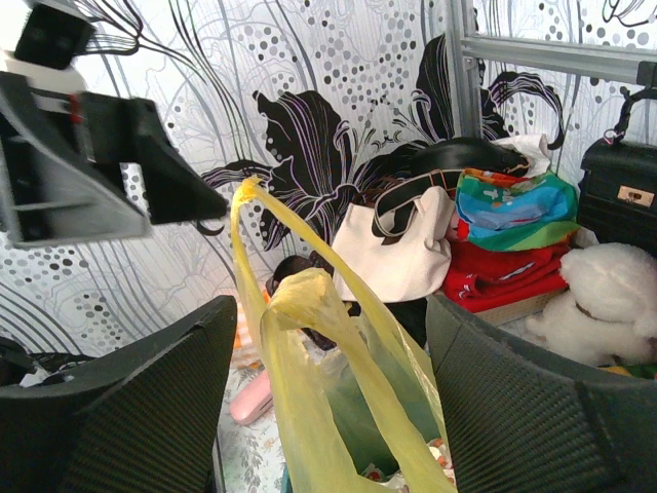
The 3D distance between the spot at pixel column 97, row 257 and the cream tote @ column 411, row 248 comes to 59 cm.
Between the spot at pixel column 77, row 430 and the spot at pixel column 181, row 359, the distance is 4 cm.
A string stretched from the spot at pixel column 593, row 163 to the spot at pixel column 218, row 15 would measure 60 cm.
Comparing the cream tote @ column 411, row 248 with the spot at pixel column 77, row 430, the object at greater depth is the cream tote @ column 411, row 248.
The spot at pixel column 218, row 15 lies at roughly 62 cm from the camera.
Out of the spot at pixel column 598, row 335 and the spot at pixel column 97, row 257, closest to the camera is the spot at pixel column 598, row 335.
